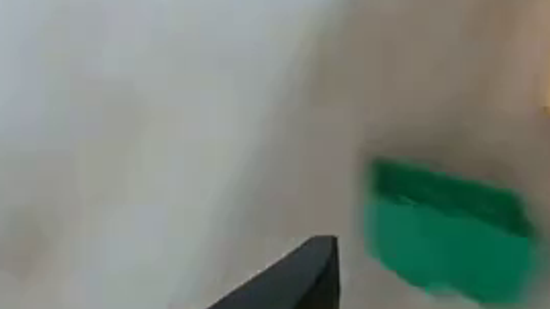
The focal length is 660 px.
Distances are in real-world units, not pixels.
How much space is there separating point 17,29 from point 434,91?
11.4cm

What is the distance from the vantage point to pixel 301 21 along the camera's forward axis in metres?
0.18

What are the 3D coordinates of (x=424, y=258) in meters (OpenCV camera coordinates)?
(0.040, 0.028, 0.172)

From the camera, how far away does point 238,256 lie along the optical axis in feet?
0.68

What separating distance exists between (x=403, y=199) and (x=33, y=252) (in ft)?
0.39

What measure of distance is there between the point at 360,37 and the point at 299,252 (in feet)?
0.30

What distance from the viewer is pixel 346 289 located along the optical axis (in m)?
0.21

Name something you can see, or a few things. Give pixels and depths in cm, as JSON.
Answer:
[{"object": "green block", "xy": [450, 230], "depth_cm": 16.7}]

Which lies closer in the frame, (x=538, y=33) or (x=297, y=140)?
(x=538, y=33)

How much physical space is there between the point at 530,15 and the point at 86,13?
0.388ft

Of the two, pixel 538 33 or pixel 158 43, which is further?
pixel 158 43

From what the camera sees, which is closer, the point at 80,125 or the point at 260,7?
the point at 260,7

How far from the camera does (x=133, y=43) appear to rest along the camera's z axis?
18.9 cm

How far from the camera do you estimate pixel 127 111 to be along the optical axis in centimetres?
19.7

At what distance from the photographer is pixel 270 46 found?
0.599 feet

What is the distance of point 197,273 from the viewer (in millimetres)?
213

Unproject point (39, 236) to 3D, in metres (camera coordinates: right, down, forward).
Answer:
(-0.070, 0.025, 0.218)

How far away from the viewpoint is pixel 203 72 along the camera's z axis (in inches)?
7.43
